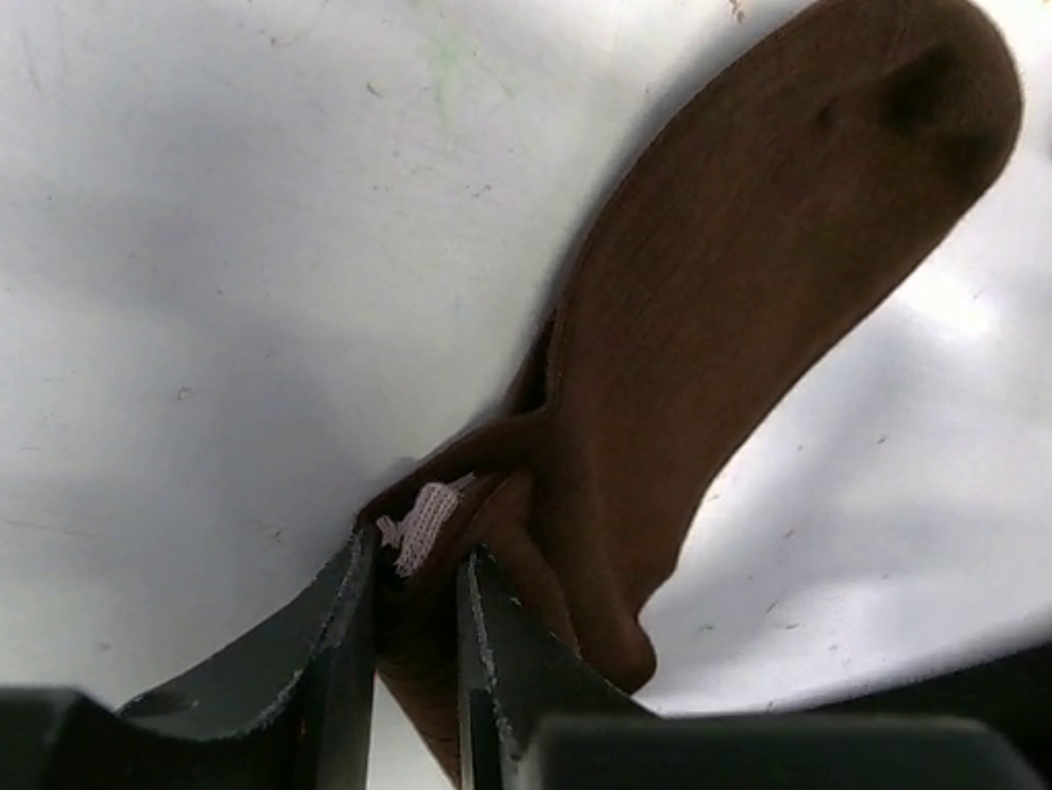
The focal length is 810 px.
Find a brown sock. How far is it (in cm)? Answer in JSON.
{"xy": [801, 186], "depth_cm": 17.4}
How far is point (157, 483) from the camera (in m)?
0.13
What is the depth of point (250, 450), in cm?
14.0
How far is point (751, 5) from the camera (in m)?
0.15
